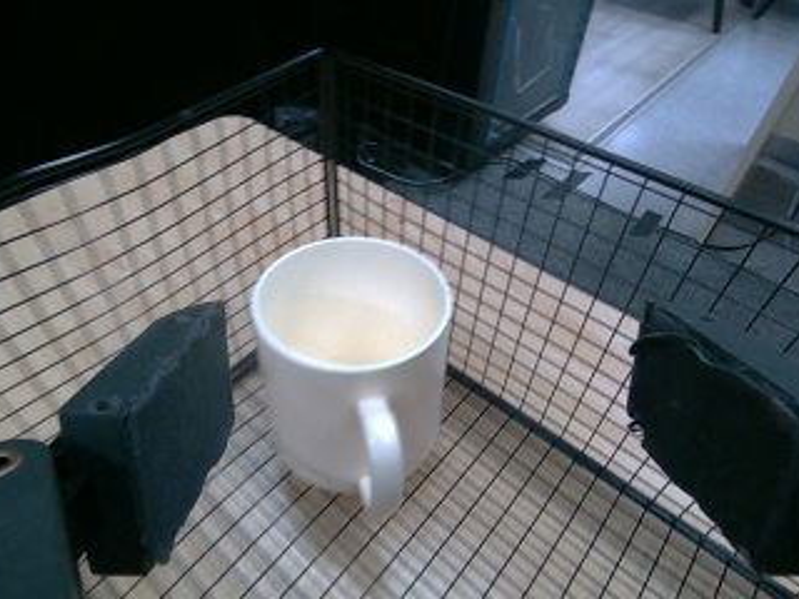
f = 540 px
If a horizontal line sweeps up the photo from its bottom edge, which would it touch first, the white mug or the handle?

the handle

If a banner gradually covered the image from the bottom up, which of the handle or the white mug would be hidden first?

the handle

